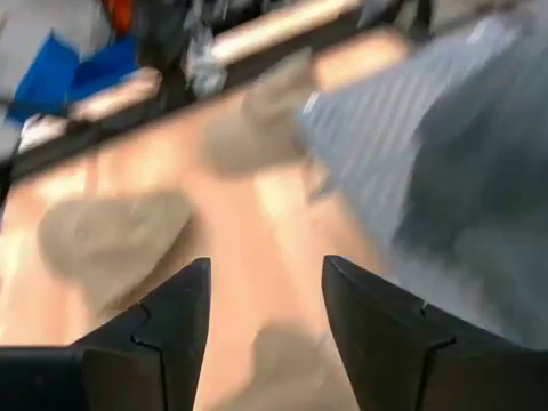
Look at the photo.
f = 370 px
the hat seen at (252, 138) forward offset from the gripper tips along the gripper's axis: 426 millimetres
